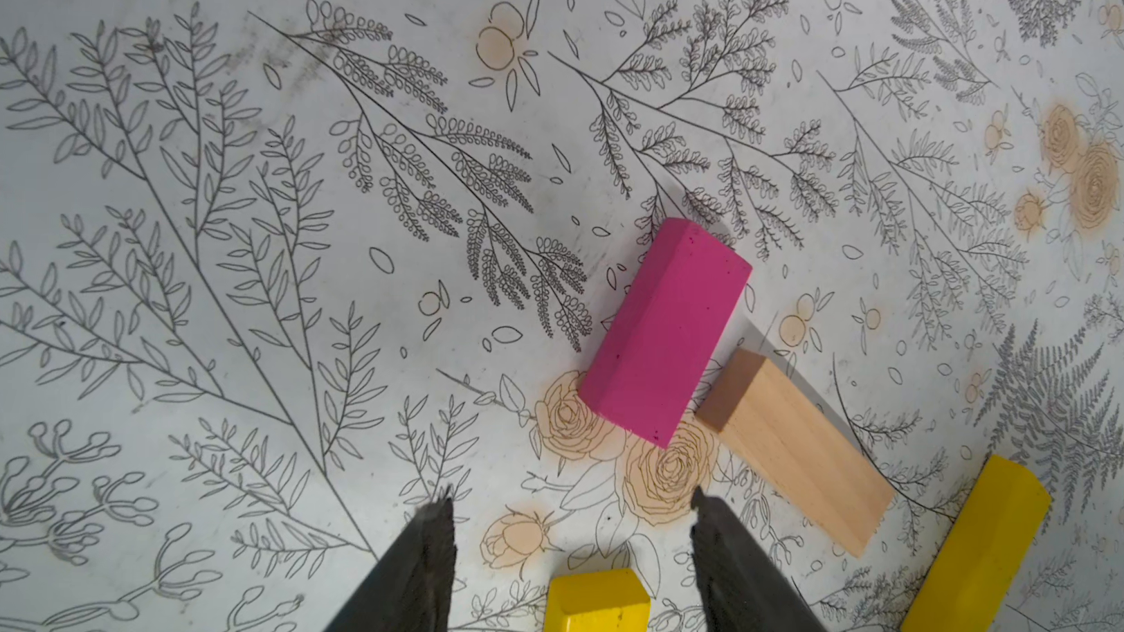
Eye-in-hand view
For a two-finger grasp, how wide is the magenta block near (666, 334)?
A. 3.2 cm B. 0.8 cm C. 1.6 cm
A. 3.2 cm
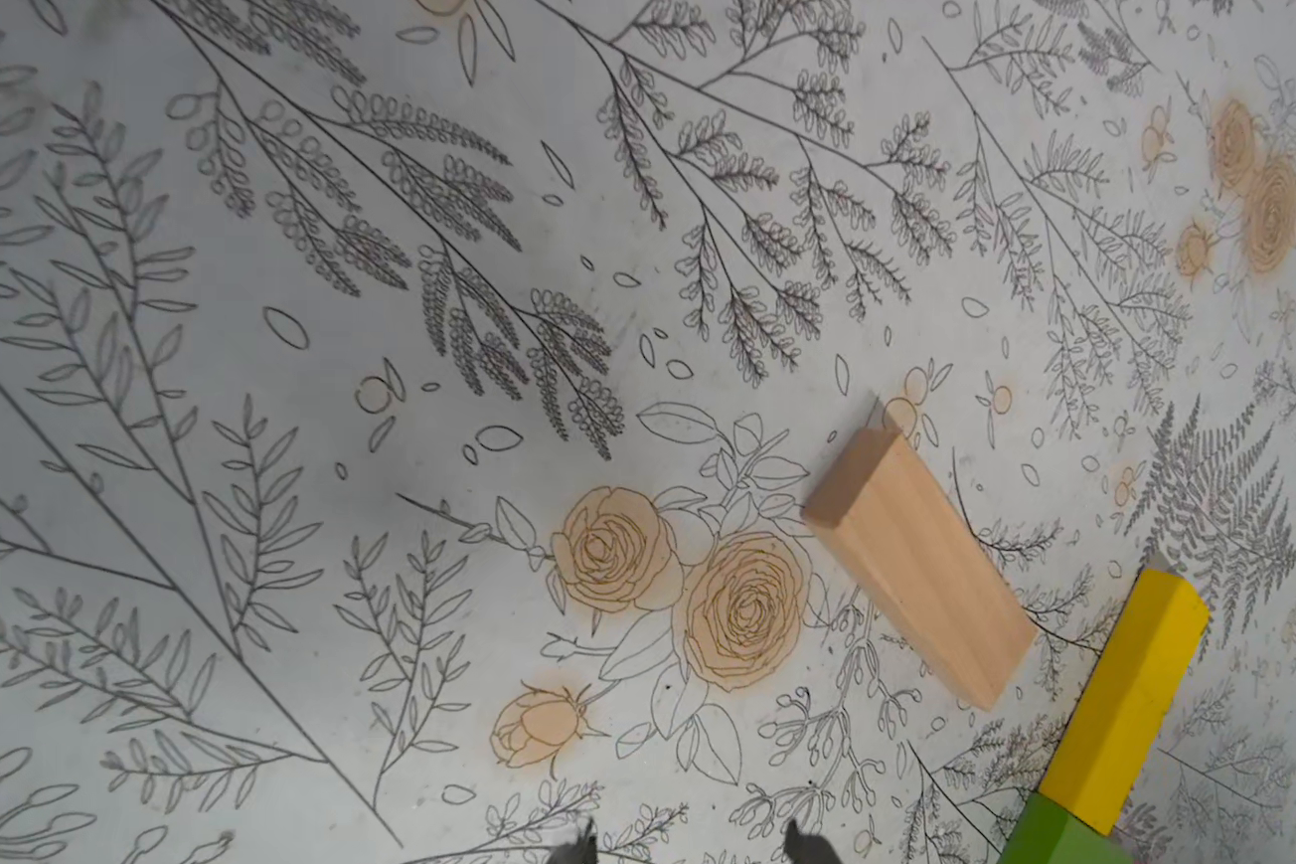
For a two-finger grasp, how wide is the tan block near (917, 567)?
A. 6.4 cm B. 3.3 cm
B. 3.3 cm
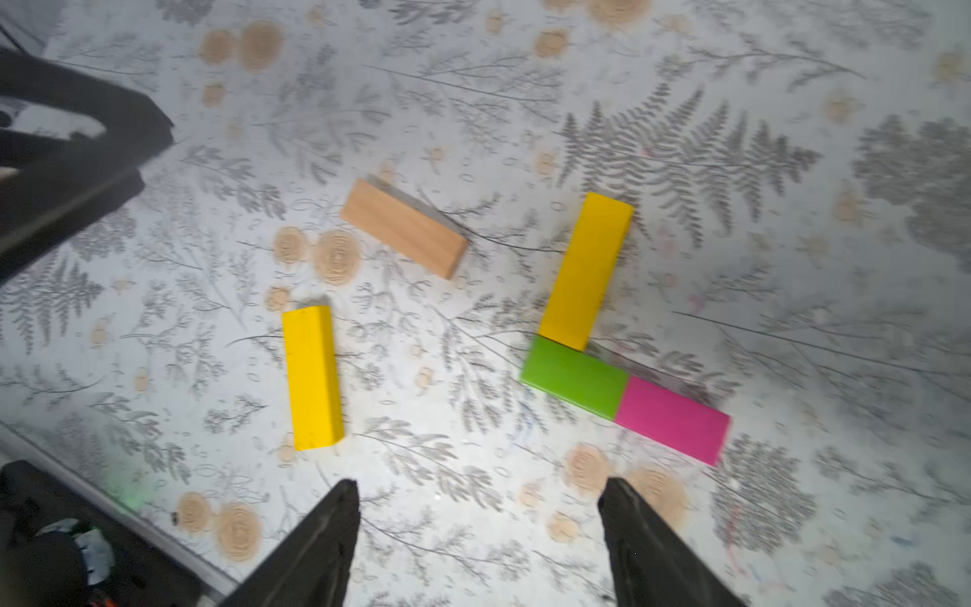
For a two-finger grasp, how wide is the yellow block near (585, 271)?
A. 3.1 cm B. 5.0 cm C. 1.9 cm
A. 3.1 cm
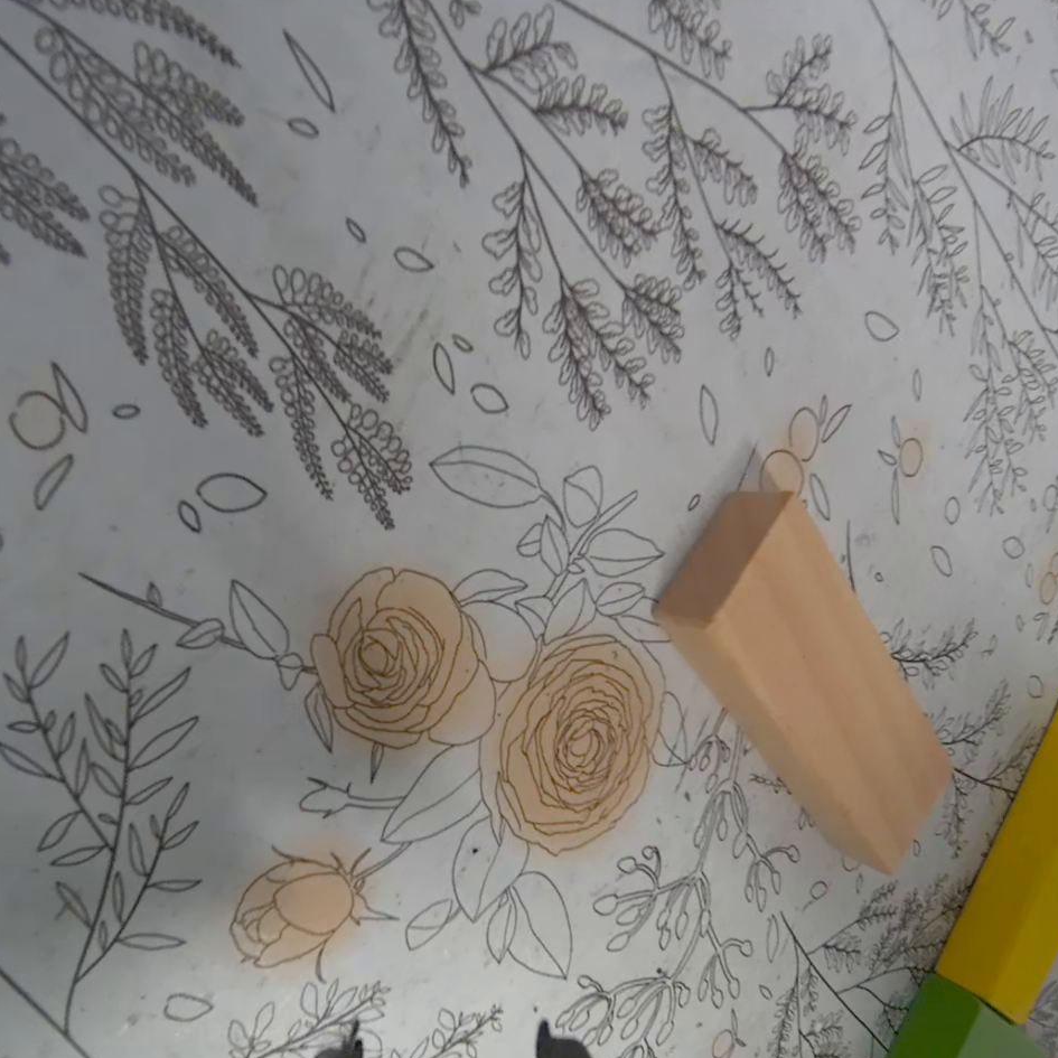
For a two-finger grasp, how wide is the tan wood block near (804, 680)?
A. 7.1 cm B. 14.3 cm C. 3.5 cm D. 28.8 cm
C. 3.5 cm
